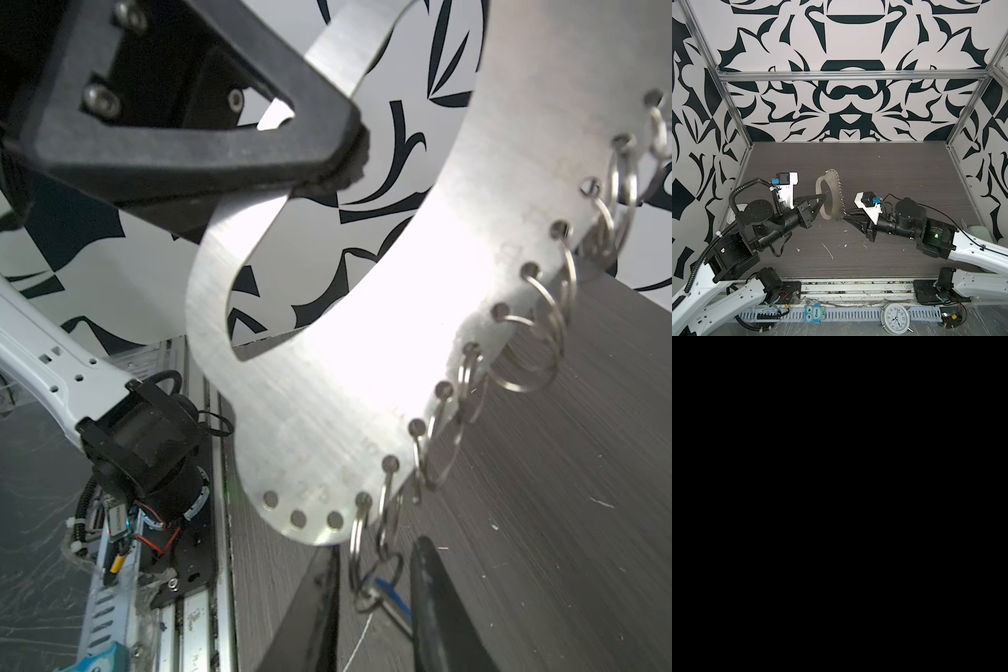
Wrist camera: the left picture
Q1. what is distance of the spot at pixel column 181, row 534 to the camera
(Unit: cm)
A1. Roughly 40.8cm from the viewpoint.

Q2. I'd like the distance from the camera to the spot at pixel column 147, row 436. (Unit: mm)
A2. Close to 351mm.

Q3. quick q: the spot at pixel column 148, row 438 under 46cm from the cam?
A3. Yes.

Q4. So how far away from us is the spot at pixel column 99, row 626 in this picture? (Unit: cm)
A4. I'd estimate 36.2cm.

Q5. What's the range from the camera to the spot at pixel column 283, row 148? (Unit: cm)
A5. 9.5cm or so.

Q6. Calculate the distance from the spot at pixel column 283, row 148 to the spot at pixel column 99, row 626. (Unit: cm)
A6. I'd say 43.9cm.

